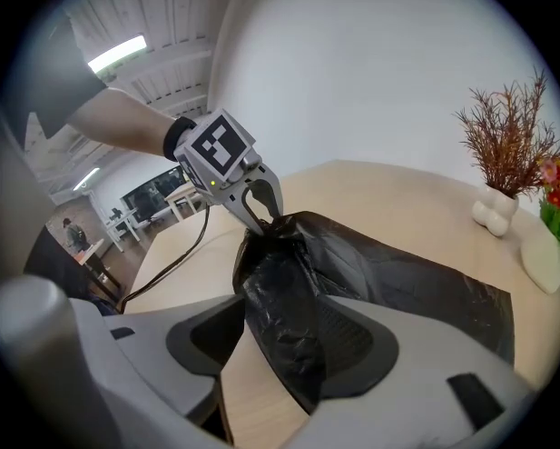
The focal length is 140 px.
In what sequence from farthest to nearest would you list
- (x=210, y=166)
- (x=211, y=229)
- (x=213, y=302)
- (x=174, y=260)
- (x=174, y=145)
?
(x=211, y=229) → (x=174, y=260) → (x=174, y=145) → (x=210, y=166) → (x=213, y=302)

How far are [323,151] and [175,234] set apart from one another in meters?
0.973

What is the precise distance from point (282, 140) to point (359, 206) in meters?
1.186

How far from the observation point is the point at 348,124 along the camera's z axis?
0.609 m

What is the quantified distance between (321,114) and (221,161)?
907mm

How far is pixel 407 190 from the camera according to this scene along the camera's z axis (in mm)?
293

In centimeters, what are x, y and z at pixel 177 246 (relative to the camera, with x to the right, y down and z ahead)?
(-28.0, 6.1, 32.2)

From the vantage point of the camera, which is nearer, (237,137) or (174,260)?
(237,137)

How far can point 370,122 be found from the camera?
50.6cm

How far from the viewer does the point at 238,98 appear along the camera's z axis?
55.76 inches

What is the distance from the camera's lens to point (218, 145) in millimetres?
139

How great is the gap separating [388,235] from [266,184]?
0.231 meters

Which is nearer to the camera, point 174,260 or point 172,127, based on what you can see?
point 172,127

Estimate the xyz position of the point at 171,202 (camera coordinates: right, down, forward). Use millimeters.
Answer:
(-1245, -254, 1336)

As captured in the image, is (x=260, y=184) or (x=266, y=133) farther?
(x=266, y=133)

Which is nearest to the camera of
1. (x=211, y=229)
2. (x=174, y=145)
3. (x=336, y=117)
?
(x=174, y=145)

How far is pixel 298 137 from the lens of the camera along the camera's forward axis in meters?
0.998

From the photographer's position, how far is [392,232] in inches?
7.65

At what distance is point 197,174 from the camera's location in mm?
138

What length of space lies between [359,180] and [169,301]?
594 mm

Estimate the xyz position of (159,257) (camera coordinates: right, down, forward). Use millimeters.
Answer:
(-329, 91, 298)

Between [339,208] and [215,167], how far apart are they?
264mm

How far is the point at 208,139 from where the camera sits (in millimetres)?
129
